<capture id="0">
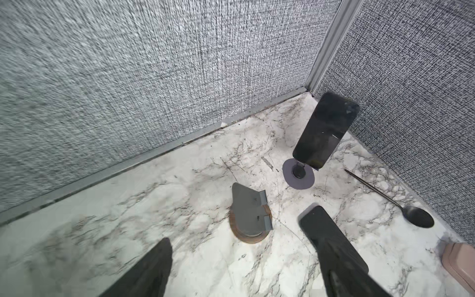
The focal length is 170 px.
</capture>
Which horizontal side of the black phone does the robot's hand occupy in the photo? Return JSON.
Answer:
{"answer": "left"}
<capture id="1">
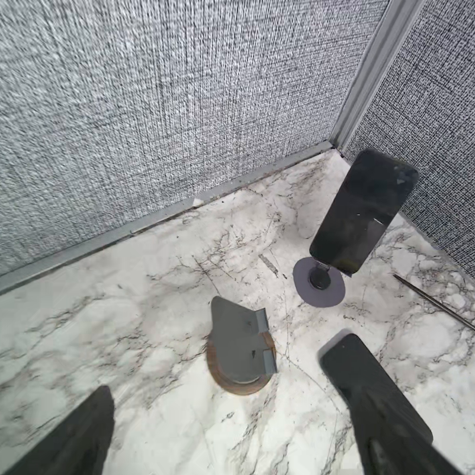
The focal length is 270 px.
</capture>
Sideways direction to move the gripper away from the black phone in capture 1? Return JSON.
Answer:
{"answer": "left"}
